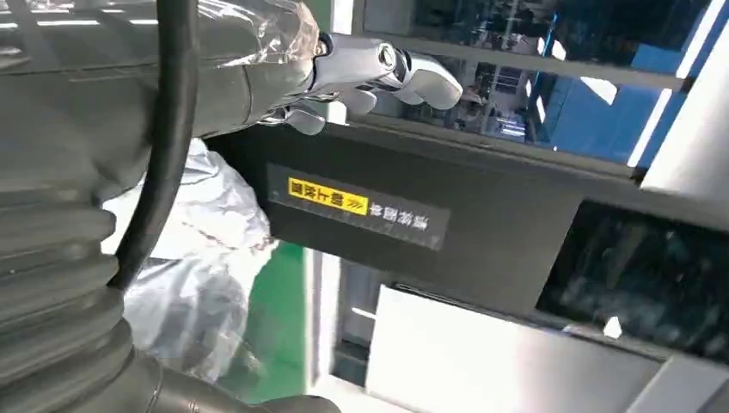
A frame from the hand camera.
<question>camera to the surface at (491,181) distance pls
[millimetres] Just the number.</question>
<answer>348</answer>
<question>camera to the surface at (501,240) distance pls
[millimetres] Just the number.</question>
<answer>366</answer>
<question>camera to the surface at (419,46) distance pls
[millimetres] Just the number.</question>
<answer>2367</answer>
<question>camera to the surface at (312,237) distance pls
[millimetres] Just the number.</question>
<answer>446</answer>
